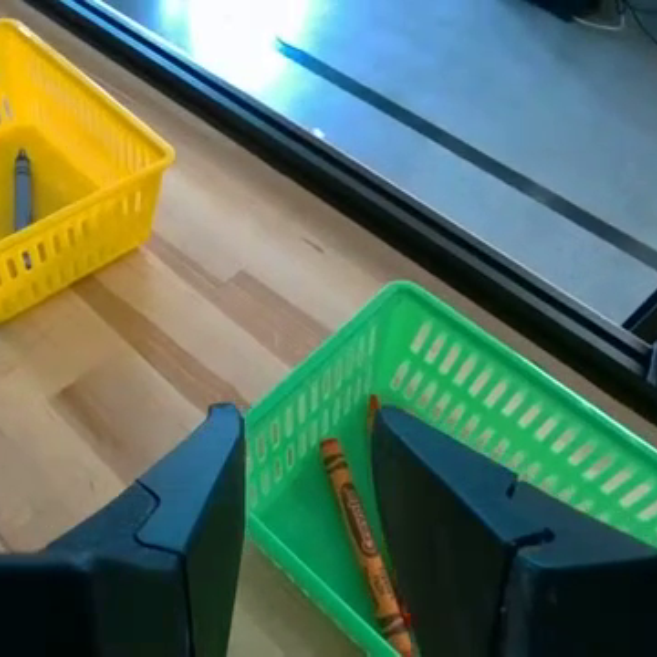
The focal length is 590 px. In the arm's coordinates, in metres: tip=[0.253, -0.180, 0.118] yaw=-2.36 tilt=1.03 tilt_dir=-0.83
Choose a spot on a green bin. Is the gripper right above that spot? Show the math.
Green bin: pixel (524, 438)
Spot straight below the gripper: (282, 560)
Error right in the picture ≈ 0.095 m
Error up in the picture ≈ 0.052 m
Picture right, in the arm's axes = (cos(yaw), sin(yaw)) = (cos(-2.36), sin(-2.36)) = (-0.710, -0.704)
Picture up, in the arm's axes = (-sin(yaw), cos(yaw)) = (0.704, -0.710)
Move = error right × picture right + error up × picture up = 0.095 × (-0.710, -0.704) + 0.052 × (0.704, -0.710) = (-0.031, -0.104) m
Target = tip + move = (0.253, -0.180) + (-0.031, -0.104) = (0.222, -0.284) m
Length of the move = √((-0.031)² + (-0.104)²) = 0.109 m
Lined up (within 0.02 m)? 0.109 ≥ 0.02, so no
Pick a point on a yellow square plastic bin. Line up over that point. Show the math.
Yellow square plastic bin: pixel (83, 203)
Spot straight below the gripper: (282, 560)
Error right in the picture ≈ -0.080 m
Error up in the picture ≈ 0.135 m
Picture right, in the arm's axes = (cos(yaw), sin(yaw)) = (cos(-2.36), sin(-2.36)) = (-0.710, -0.704)
Picture up, in the arm's axes = (-sin(yaw), cos(yaw)) = (0.704, -0.710)
Move = error right × picture right + error up × picture up = -0.080 × (-0.710, -0.704) + 0.135 × (0.704, -0.710) = (0.152, -0.040) m
Target = tip + move = (0.253, -0.180) + (0.152, -0.040) = (0.405, -0.220) m
Length of the move = √(0.152² + (-0.040)²) = 0.157 m
Lined up to begin with (within 0.02 m)? 0.157 ≥ 0.02, so no
